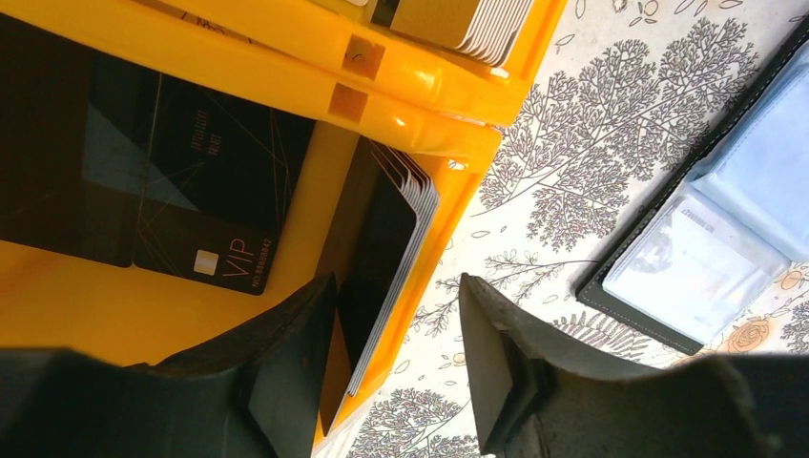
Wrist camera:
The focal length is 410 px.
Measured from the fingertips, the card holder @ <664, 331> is 17.5cm away.
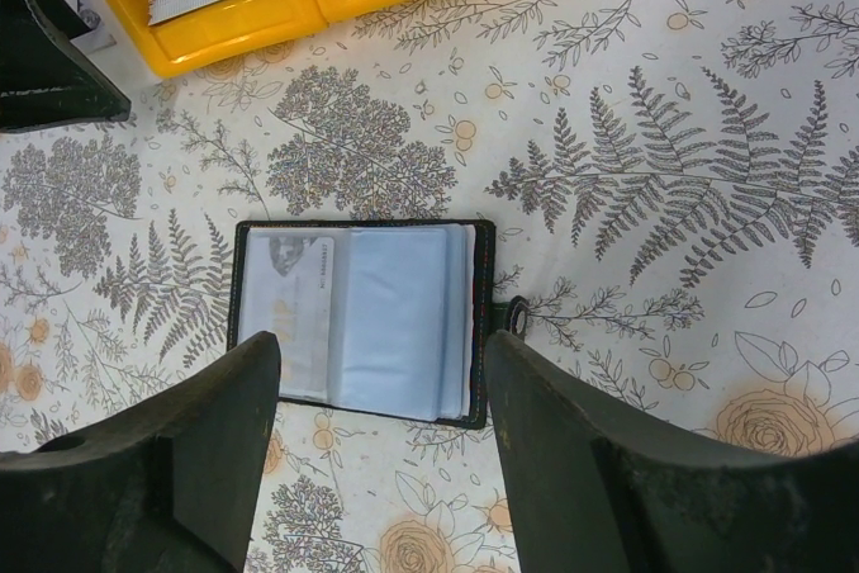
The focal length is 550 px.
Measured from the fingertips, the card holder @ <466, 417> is 13.6cm away.
